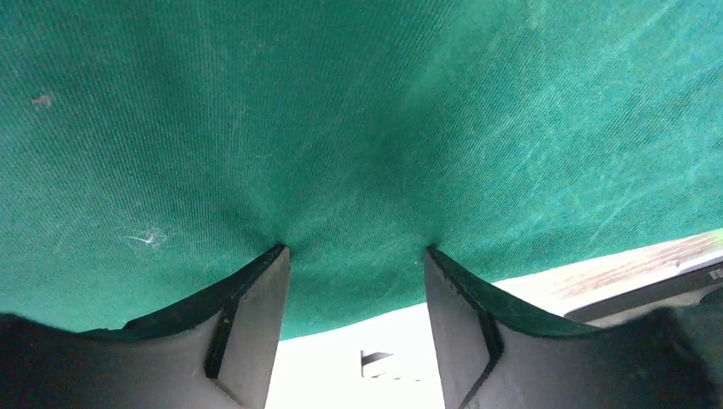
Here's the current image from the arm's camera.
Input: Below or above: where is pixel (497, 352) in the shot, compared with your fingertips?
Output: below
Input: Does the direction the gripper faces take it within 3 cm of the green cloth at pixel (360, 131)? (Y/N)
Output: N
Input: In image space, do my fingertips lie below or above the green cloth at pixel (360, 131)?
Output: below
